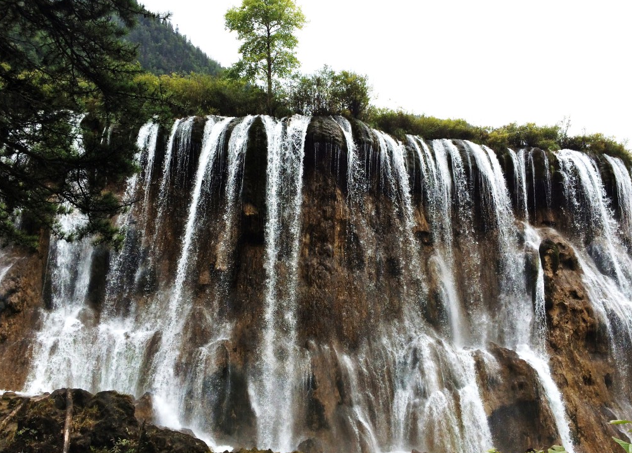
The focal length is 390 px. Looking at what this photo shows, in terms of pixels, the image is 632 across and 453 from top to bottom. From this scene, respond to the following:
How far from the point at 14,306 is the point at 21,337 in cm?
92

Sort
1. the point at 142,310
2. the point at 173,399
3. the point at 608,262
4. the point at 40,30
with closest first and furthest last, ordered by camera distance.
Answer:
the point at 40,30
the point at 173,399
the point at 142,310
the point at 608,262

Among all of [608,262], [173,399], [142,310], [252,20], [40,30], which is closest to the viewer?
[40,30]

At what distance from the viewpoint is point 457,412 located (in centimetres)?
1039

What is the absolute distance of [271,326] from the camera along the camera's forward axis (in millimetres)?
11870

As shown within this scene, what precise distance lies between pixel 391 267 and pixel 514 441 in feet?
19.8

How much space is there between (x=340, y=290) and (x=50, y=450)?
326 inches

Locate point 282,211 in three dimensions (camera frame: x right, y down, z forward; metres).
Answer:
(-1.15, -0.51, 13.37)

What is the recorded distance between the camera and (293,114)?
57.3 ft

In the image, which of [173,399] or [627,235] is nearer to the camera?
[173,399]

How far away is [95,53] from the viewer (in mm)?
6235

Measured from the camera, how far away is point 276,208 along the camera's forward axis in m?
13.4

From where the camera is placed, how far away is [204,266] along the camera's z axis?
507 inches

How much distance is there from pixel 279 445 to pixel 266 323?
334cm

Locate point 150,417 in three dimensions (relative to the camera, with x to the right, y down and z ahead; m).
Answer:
(-4.13, 4.74, 9.77)

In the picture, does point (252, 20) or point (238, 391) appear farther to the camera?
point (252, 20)

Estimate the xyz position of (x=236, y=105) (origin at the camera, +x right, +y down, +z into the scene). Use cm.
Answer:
(-374, -572, 1849)

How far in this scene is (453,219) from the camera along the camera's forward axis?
1525cm

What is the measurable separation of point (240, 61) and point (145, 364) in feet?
51.2

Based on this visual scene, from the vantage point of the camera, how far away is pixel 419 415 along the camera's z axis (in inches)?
411

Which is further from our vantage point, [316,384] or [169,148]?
[169,148]

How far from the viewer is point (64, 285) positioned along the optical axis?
12.3m

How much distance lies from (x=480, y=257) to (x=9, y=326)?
15.3m
